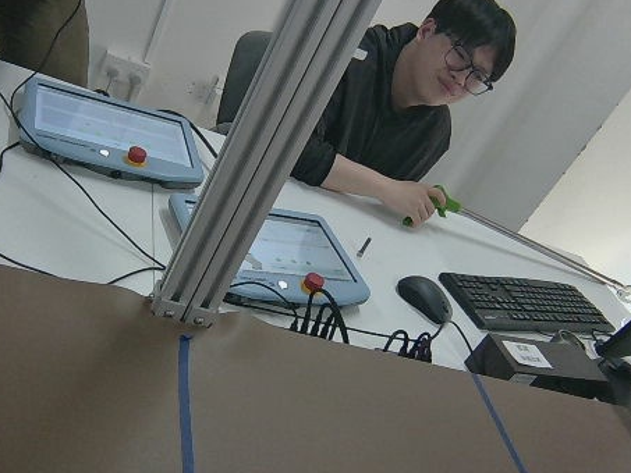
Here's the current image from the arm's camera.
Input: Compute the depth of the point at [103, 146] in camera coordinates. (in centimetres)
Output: Roughly 101.7 cm.
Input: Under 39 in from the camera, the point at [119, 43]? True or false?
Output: false
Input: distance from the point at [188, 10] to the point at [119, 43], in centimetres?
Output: I get 29.0 cm.
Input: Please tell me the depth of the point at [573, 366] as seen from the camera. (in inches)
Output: 42.5 in.
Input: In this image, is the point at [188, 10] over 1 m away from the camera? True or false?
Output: true
